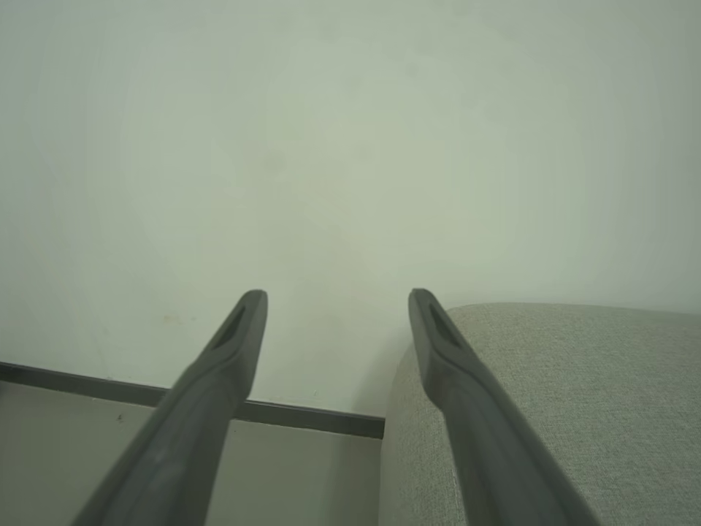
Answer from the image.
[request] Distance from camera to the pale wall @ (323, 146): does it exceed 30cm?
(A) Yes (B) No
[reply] A
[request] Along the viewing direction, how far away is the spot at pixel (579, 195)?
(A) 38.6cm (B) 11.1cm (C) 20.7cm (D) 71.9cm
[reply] A
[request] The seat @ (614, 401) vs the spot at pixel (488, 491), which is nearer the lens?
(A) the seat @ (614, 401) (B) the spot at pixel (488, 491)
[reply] B
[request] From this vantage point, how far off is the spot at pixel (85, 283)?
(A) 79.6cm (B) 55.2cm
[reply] B
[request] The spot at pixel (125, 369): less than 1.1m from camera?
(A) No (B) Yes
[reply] B
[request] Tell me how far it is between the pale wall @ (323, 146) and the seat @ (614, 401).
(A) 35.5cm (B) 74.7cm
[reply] A
